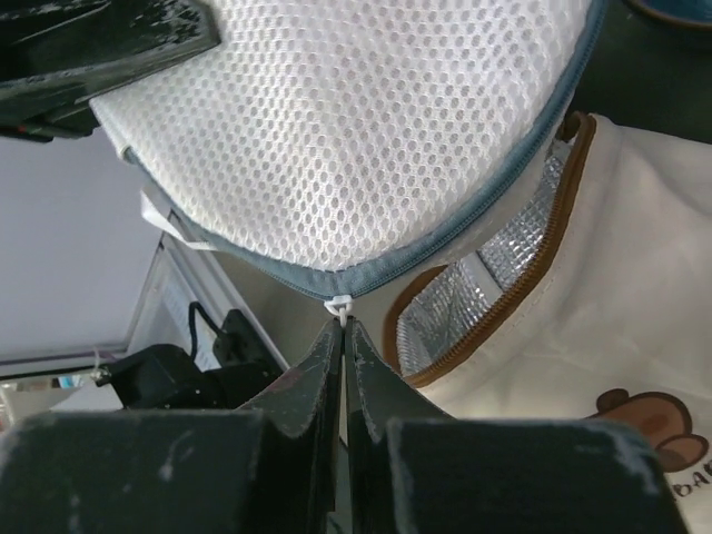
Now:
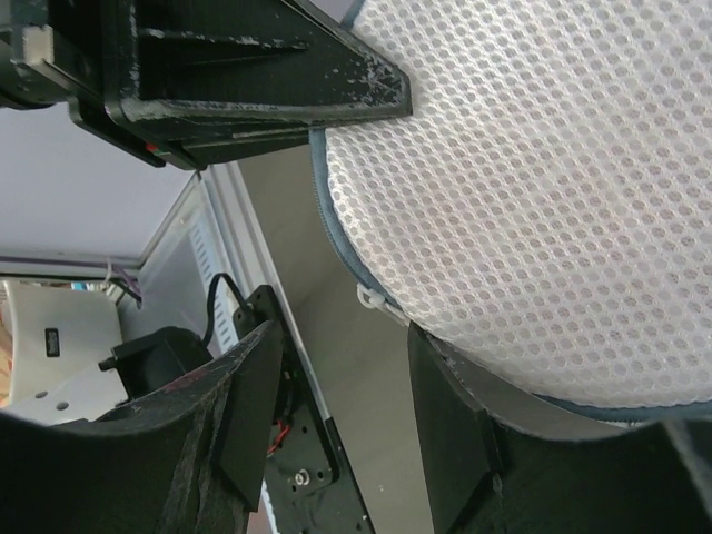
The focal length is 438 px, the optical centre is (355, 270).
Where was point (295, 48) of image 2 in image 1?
moved
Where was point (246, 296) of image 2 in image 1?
[220, 325]
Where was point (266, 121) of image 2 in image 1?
moved
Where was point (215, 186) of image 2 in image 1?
[176, 249]
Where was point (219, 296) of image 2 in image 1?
[198, 339]
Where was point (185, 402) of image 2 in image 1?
on the gripper
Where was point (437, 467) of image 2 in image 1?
on the gripper
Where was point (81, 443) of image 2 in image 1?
on the gripper
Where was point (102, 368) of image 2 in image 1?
[98, 385]
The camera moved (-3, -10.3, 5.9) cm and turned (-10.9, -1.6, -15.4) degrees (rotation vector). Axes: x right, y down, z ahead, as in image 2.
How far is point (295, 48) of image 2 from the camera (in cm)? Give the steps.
Match in image 1: it moved, so can't triangulate
Depth by eye ~ 12.9 cm
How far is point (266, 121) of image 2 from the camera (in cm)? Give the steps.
Match in image 1: it moved, so can't triangulate
Depth by eye ~ 12.9 cm
